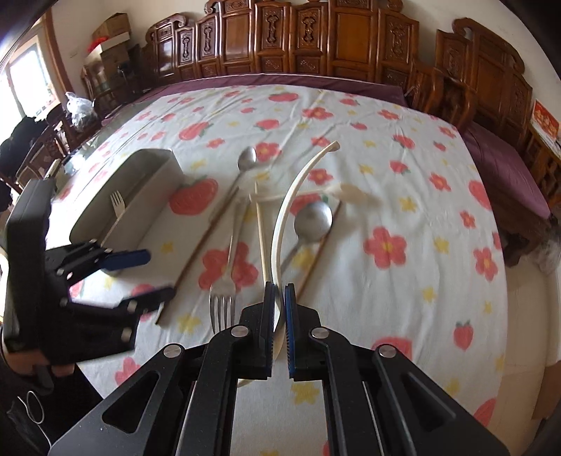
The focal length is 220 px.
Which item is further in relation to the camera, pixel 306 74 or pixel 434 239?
pixel 306 74

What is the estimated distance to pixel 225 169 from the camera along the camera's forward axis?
32.3 centimetres

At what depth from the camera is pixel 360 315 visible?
0.622 feet

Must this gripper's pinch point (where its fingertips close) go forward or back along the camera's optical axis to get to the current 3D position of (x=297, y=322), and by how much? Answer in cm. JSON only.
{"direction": "back", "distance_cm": 4.2}

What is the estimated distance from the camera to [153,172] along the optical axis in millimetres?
345

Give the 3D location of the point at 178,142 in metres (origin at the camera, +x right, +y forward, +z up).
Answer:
(-0.216, 0.398, 0.203)

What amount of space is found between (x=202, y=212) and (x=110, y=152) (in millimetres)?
480

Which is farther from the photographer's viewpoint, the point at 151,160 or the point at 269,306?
the point at 151,160

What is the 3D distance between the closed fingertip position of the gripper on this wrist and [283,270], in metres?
0.094

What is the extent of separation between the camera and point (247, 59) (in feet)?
3.245

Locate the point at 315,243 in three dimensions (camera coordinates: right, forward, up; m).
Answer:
(0.040, 0.238, -0.008)

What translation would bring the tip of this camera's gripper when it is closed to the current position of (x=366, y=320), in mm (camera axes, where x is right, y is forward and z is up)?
(84, 57, -44)

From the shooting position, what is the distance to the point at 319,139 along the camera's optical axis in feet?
1.145

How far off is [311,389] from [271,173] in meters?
0.277

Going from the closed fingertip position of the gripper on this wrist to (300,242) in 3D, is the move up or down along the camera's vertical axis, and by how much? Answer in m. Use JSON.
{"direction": "up", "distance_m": 0.030}

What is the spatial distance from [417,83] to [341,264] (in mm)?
921

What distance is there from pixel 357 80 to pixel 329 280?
1123 mm

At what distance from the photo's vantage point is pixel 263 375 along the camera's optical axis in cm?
6.8

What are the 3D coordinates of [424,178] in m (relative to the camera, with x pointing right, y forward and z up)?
(0.236, 0.285, 0.096)

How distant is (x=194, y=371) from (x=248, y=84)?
3.840ft

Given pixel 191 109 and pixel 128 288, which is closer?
pixel 128 288

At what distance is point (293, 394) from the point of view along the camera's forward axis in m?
0.155

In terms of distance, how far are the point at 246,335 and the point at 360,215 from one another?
22.0 cm

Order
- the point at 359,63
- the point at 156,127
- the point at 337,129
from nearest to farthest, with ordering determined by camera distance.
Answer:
the point at 337,129 → the point at 156,127 → the point at 359,63

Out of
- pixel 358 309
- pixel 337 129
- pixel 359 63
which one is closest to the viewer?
pixel 358 309

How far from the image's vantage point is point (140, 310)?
13.7 cm

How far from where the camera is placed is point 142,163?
1.068 ft
